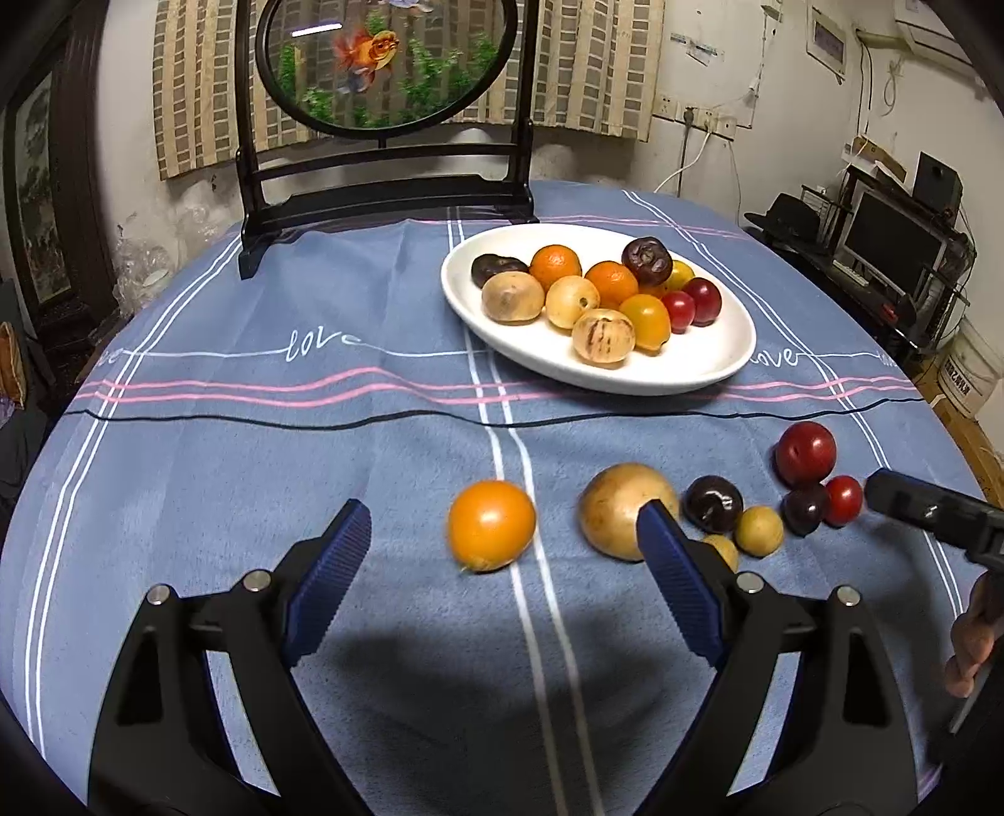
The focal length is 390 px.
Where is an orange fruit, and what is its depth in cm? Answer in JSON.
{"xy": [491, 524], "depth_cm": 14.3}
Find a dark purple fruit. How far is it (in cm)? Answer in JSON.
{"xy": [712, 504], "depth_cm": 16.1}
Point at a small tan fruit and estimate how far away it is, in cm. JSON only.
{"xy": [758, 531], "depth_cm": 14.9}
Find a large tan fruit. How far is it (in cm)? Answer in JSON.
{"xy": [619, 502], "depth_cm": 15.2}
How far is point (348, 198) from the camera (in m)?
0.40
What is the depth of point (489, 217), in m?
0.48
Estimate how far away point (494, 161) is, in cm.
96.0
